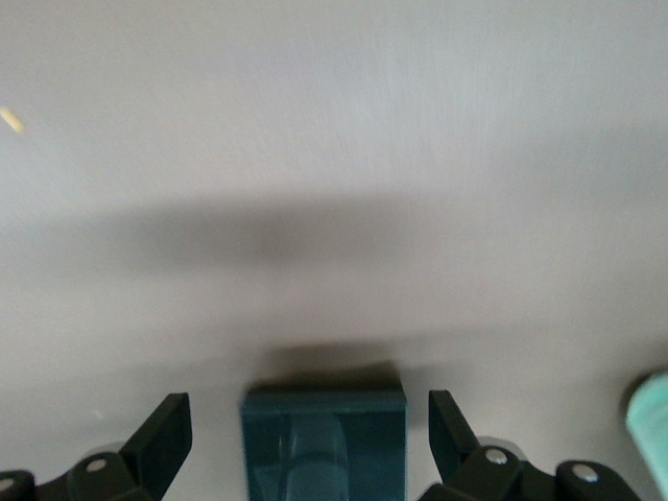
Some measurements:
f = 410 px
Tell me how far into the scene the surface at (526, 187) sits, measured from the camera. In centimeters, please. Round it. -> 16 centimetres
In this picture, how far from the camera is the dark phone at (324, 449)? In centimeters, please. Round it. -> 16 centimetres
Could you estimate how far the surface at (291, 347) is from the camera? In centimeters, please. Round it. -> 17 centimetres
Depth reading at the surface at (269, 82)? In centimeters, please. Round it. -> 15 centimetres
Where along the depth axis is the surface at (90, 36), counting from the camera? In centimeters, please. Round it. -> 15 centimetres
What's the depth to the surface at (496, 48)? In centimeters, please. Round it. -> 15 centimetres
